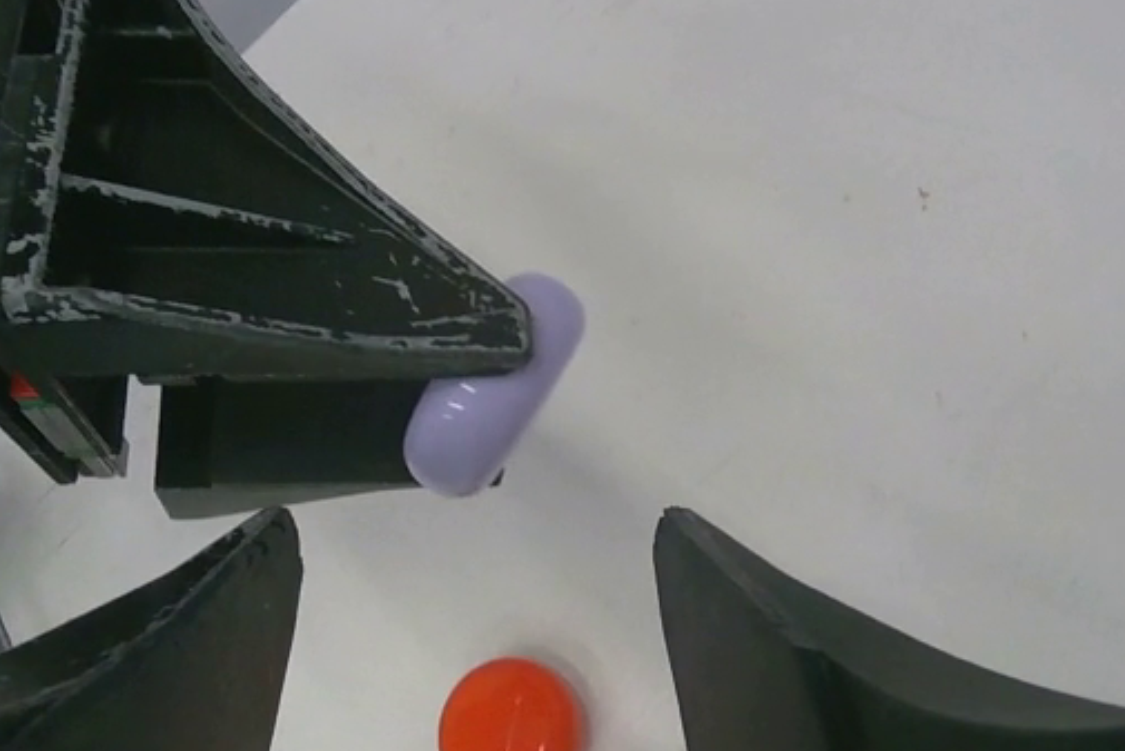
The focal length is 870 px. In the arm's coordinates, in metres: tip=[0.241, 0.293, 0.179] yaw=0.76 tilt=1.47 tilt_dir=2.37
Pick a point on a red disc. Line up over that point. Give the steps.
Red disc: pixel (511, 725)
Going straight down, the gripper lands at: (696, 740)
Gap right in the image ≈ -0.055 m
Gap up in the image ≈ 0.005 m
Image right, in the arm's axes = (cos(yaw), sin(yaw)) = (cos(0.76), sin(0.76)) = (0.725, 0.689)
Image up, in the arm's axes = (-sin(yaw), cos(yaw)) = (-0.689, 0.725)
Move = gap right * image right + gap up * image up = -0.055 * (0.725, 0.689) + 0.005 * (-0.689, 0.725) = (-0.043, -0.034) m
New position = tip + move = (0.241, 0.293) + (-0.043, -0.034) = (0.198, 0.259) m
Length of the move = sqrt((-0.043)^2 + (-0.034)^2) = 0.055 m
Lined up to begin with (within 0.02 m)? 0.055 >= 0.02, so no
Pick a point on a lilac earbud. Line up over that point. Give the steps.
Lilac earbud: pixel (471, 420)
Going straight down, the gripper lands at: (696, 740)
Gap right in the image ≈ 0.000 m
Gap up in the image ≈ 0.019 m
Image right, in the arm's axes = (cos(yaw), sin(yaw)) = (cos(0.76), sin(0.76)) = (0.725, 0.689)
Image up, in the arm's axes = (-sin(yaw), cos(yaw)) = (-0.689, 0.725)
Move = gap right * image right + gap up * image up = 0.000 * (0.725, 0.689) + 0.019 * (-0.689, 0.725) = (-0.013, 0.014) m
New position = tip + move = (0.241, 0.293) + (-0.013, 0.014) = (0.228, 0.307) m
Length of the move = sqrt((-0.013)^2 + 0.014^2) = 0.019 m
Lined up to begin with (within 0.02 m)? 0.019 < 0.02, so yes
